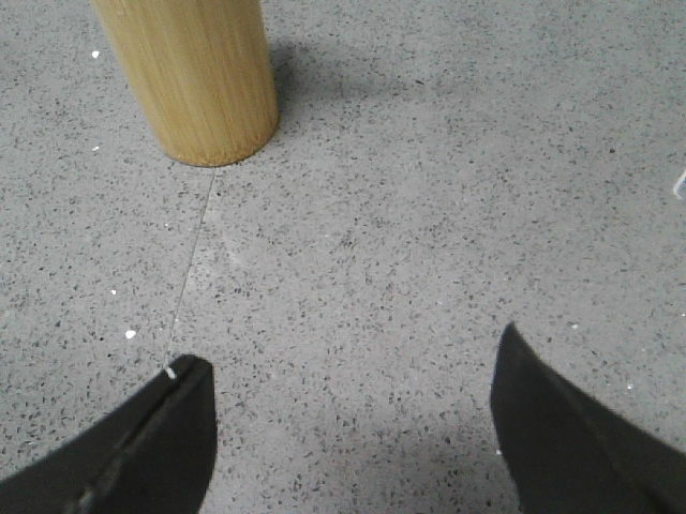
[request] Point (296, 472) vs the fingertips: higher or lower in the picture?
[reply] Lower.
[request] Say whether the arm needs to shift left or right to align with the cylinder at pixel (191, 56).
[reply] Left.
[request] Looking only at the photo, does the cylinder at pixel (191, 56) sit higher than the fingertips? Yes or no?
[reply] Yes.
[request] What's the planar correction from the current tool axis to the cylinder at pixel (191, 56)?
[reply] Left 76mm, up 66mm.
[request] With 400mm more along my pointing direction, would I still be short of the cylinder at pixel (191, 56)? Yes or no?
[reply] No.
